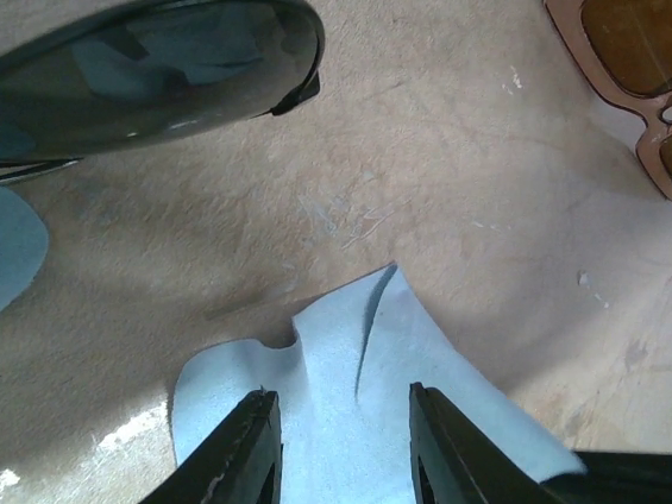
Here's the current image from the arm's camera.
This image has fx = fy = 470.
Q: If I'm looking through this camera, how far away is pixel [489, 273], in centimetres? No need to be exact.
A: I'd say 17 centimetres.
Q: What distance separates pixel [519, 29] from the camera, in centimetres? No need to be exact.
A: That's 16 centimetres.
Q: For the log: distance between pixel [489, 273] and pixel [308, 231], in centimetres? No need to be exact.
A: It comes to 8 centimetres.
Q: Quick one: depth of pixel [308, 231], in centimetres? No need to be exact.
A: It's 12 centimetres away.
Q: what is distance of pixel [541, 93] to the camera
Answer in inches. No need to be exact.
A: 7 inches.
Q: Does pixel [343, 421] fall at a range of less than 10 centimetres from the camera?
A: No.
